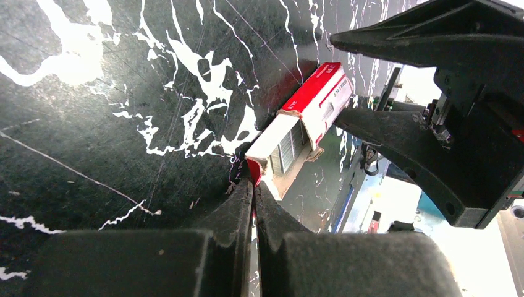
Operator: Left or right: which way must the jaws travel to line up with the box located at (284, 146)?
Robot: Confirmed: right.
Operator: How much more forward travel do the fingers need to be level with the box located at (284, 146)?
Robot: I'd say 0.017 m.
